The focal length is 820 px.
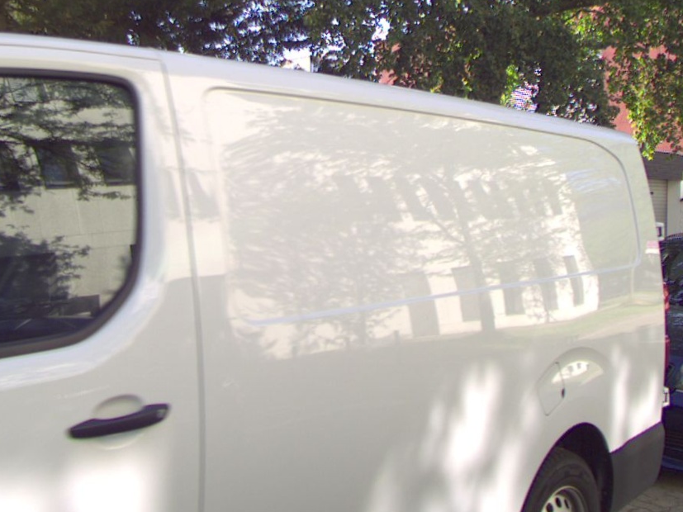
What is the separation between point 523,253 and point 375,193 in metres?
0.90

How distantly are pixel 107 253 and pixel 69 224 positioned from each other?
0.16 metres

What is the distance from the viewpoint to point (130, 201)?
1.68m

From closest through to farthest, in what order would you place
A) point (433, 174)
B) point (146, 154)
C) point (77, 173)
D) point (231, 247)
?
point (77, 173) → point (146, 154) → point (231, 247) → point (433, 174)

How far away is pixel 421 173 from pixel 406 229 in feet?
0.70

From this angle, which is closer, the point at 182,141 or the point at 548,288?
the point at 182,141

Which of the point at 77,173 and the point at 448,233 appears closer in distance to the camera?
the point at 77,173

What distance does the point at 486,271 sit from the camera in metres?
2.70

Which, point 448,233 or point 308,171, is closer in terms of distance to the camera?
point 308,171

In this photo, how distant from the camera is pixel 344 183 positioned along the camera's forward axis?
7.21 feet

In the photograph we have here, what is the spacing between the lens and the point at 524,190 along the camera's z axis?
2.96 metres

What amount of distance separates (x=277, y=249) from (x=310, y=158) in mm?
240

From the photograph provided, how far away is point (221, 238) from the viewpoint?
164cm

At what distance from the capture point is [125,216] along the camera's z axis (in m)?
1.70

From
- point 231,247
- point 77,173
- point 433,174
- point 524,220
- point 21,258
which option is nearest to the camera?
point 21,258

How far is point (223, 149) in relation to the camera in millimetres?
1698

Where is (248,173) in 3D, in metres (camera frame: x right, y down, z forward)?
(-0.24, -0.20, 2.04)

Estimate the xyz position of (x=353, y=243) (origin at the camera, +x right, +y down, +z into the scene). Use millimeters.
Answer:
(27, -32, 2074)

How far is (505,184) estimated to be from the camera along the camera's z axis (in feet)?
9.36

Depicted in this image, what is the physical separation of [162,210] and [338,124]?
0.60 meters

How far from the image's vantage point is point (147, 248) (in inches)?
67.8

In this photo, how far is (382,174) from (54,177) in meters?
0.97

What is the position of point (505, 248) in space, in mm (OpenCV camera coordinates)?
(534, -25, 2808)
